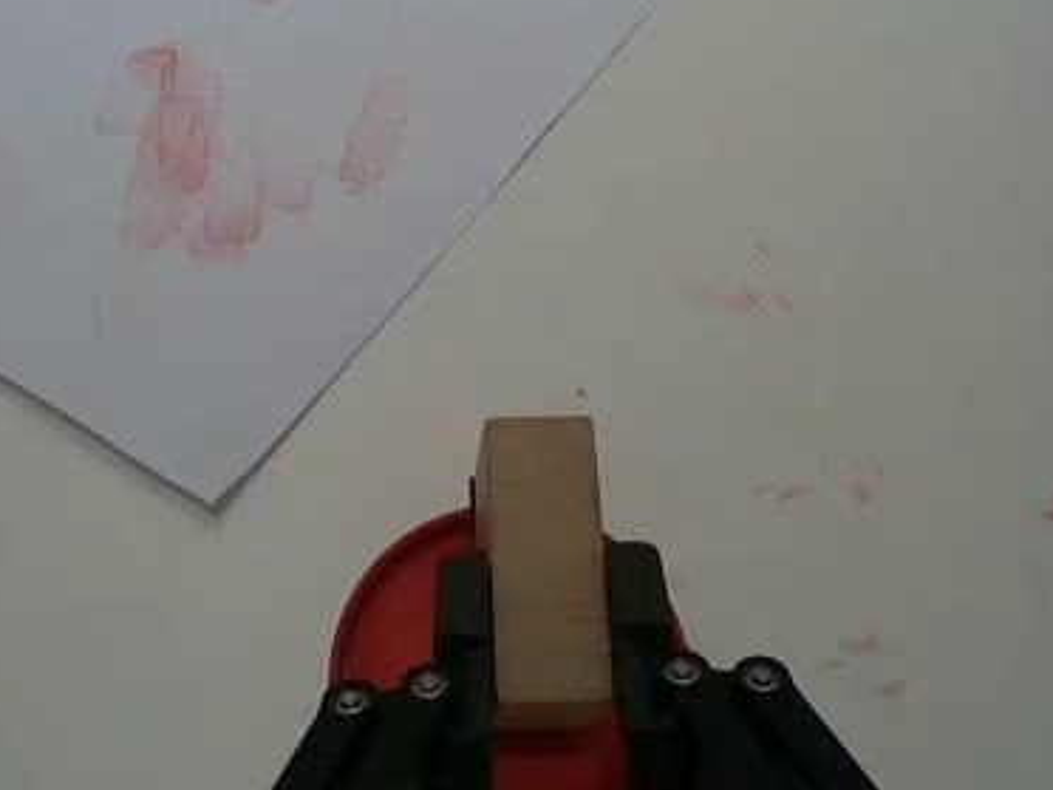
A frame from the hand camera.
Question: I want to know how far the stamp at x=544, y=562 is from the camera. (in cm) Roughly is fine. Leave out the unit.
Answer: 17

Question: Quick question, how long is the stamp at x=544, y=562 in cm? Roughly is fine. Leave out the unit.
Answer: 5

Question: Could you tell me whether the stamp at x=544, y=562 would fit into a gap 3cm wide? True or false?
Answer: true

